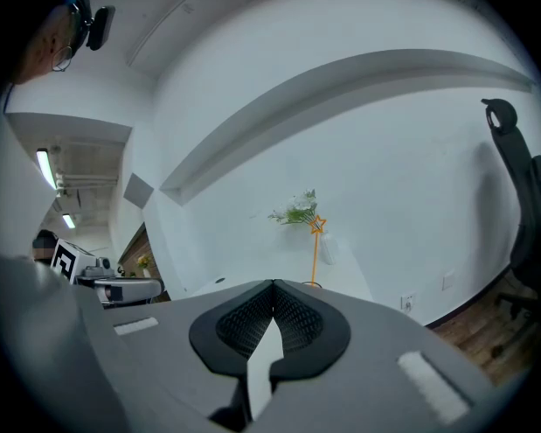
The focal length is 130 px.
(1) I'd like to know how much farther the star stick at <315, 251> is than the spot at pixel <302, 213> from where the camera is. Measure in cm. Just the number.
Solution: 8.1
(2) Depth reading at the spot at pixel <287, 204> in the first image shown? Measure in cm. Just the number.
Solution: 47.5
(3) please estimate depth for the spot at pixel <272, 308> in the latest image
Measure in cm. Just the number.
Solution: 9.5
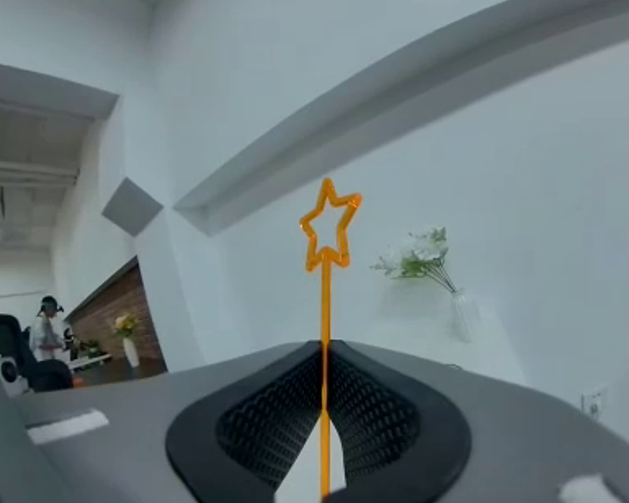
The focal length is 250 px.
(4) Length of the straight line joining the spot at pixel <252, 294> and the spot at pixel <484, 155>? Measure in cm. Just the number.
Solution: 91.7
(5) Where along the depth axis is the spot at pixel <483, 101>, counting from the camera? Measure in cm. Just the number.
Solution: 49.8
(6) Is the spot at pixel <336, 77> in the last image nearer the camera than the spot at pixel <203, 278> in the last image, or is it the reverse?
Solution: spot at pixel <336, 77> in the last image
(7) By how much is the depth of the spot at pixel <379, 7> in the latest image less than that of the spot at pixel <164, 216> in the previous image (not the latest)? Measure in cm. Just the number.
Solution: 32.7
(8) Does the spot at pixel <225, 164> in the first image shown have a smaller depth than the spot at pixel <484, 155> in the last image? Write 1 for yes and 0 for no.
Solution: 0
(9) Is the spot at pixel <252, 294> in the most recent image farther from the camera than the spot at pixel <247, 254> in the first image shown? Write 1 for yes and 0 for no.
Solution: 1
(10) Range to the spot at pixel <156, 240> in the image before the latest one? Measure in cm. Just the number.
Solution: 81.3
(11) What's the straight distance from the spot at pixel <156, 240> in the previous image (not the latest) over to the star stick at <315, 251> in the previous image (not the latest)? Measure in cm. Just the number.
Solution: 108.8
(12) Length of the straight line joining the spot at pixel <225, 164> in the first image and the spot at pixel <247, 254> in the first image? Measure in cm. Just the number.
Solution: 52.2
